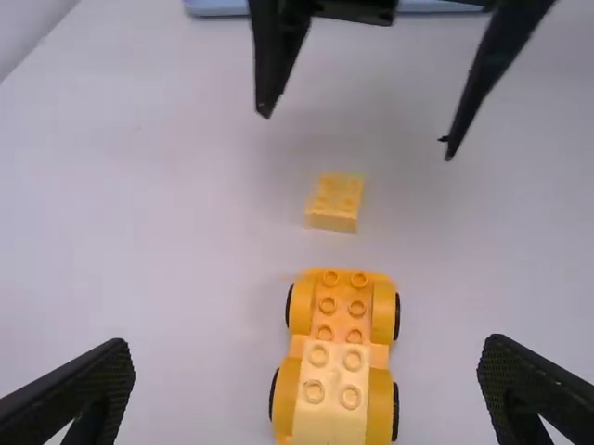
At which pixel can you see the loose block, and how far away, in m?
(335,201), 0.249 m

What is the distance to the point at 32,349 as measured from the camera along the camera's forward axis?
22.7 cm

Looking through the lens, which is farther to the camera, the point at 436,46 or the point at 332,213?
the point at 436,46

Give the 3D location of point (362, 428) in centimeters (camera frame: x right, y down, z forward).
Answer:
(2.5, 8.7, 15.4)

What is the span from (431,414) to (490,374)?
0.377 ft

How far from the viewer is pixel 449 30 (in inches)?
14.53

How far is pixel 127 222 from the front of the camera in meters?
0.276

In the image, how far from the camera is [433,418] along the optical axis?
0.184 meters

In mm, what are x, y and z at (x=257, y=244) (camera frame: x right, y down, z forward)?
(-33, 13, 253)

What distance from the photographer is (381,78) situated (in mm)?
338

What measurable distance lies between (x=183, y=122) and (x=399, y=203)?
21.0 cm

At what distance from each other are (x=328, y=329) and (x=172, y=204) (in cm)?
16.1

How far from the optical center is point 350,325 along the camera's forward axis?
0.639 ft

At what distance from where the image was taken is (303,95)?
336mm

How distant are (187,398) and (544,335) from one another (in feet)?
0.667

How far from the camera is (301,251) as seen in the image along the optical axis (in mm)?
246

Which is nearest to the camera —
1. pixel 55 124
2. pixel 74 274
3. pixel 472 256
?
pixel 472 256

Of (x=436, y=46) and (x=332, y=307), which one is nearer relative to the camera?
(x=332, y=307)

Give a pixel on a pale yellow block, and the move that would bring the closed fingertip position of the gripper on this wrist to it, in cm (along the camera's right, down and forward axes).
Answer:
[331, 400], offset (1.1, 4.3, 6.4)
